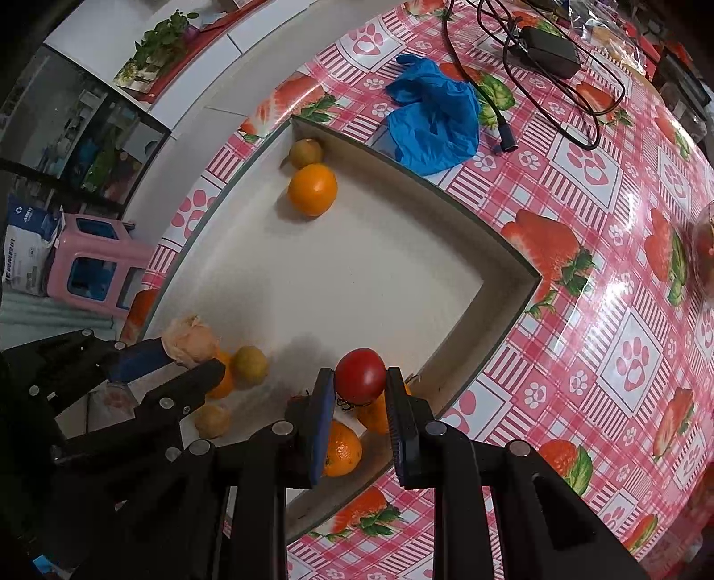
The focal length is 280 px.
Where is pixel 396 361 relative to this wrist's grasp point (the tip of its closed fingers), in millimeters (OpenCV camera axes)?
(23, 0, 44)

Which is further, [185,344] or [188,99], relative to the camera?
[188,99]

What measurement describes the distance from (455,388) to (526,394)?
0.06m

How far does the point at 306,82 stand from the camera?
0.606ft

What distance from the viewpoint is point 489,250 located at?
0.504ft

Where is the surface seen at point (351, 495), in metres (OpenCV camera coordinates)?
(-0.005, 0.121, 0.144)

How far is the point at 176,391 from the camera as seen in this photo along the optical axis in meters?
0.10

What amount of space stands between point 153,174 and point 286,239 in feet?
4.56

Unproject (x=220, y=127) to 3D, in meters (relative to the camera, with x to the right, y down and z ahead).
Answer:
(-0.613, -0.783, 0.913)

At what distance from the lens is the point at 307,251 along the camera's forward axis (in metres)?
0.19

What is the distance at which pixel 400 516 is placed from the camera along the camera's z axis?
0.537 ft

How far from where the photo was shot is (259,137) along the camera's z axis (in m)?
0.19

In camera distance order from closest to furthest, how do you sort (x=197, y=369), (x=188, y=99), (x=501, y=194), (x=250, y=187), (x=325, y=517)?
(x=197, y=369) → (x=325, y=517) → (x=501, y=194) → (x=250, y=187) → (x=188, y=99)

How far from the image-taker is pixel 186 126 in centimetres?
95.0

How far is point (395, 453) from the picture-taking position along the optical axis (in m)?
0.08

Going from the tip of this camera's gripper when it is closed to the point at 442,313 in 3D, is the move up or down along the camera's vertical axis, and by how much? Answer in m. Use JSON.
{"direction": "up", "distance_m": 0.031}

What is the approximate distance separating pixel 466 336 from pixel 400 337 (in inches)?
1.70

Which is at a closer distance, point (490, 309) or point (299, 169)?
point (490, 309)

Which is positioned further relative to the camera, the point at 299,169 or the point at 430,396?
the point at 299,169

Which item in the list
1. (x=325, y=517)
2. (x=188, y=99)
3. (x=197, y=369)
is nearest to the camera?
(x=197, y=369)

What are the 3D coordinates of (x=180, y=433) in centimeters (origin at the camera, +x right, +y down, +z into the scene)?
(-7.7, 5.5, 9.1)

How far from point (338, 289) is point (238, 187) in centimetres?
11.1

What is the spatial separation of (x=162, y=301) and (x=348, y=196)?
6.78 inches

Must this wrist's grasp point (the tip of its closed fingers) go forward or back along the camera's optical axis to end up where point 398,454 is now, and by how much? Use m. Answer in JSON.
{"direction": "back", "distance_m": 0.057}

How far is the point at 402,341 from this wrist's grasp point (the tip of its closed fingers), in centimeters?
5.3

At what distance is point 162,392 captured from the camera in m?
0.10

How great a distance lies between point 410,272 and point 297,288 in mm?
79
